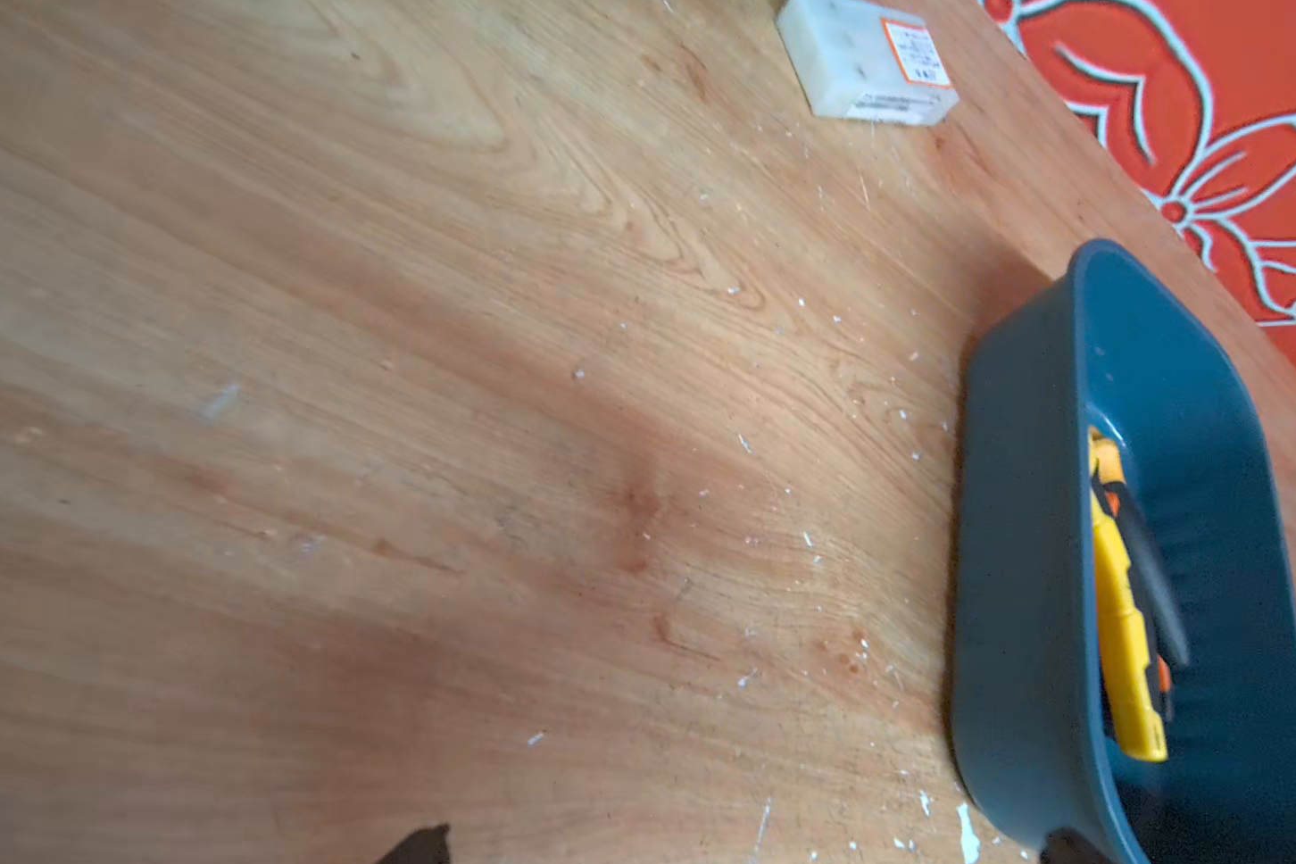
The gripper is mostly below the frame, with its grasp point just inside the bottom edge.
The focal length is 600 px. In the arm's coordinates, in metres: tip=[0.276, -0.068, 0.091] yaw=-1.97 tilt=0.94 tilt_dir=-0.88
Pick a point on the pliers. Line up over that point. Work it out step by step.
Pliers: at (1121, 601)
Where the gripper would land: (579, 812)
Offset right in the image ~ 0.215 m
Offset up in the image ~ 0.068 m
Image right, in the arm's axes = (cos(yaw), sin(yaw)) = (cos(-1.97), sin(-1.97)) = (-0.389, -0.921)
Image up, in the arm's axes = (-sin(yaw), cos(yaw)) = (0.921, -0.389)
Move = offset right * image right + offset up * image up = 0.215 * (-0.389, -0.921) + 0.068 * (0.921, -0.389) = (-0.021, -0.224) m
Target = tip + move = (0.276, -0.068) + (-0.021, -0.224) = (0.255, -0.292) m
Length of the move = sqrt((-0.021)**2 + (-0.224)**2) = 0.225 m
Already lined up (within 0.02 m)? 0.225 >= 0.02, so no
